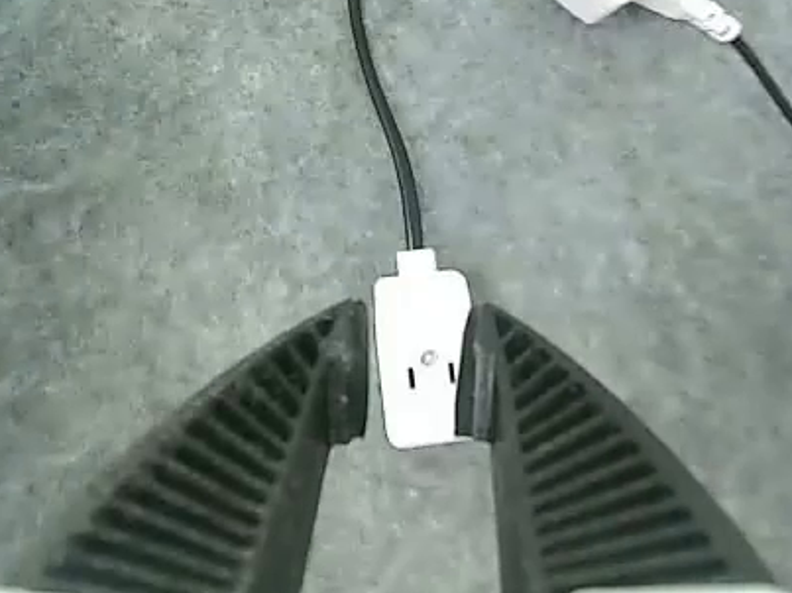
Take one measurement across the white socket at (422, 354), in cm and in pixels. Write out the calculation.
Real size: about 5.7 cm
Edge pixels: (422, 250), (422, 446)
Size in the image = 446 - 250 = 196 px
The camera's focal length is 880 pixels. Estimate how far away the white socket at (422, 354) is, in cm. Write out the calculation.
Depth = focal length * real size / size in the image = 880 * 5.7 / 196 = 25.6 cm
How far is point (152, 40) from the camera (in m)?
0.271
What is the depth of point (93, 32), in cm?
26.8
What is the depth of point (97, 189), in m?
0.265
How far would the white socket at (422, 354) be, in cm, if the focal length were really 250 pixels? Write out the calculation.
Depth = focal length * real size / size in the image = 250 * 5.7 / 196 = 7.3 cm
